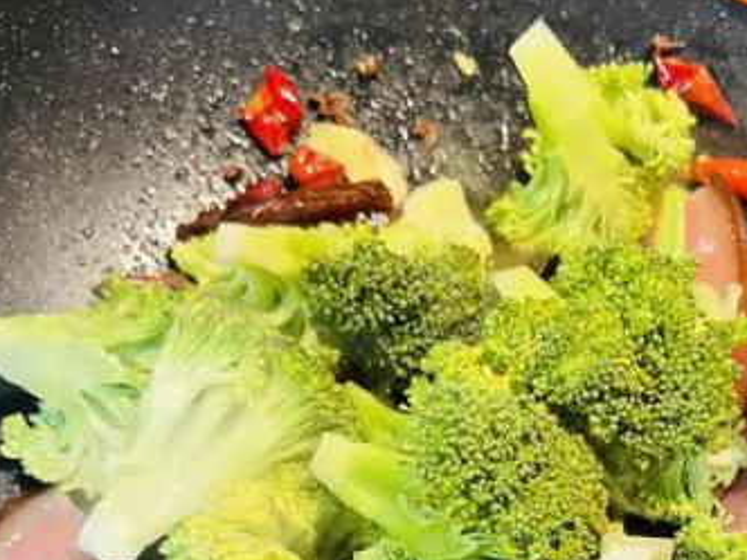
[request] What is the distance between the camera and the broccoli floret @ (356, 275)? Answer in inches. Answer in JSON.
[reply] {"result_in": 15.3}
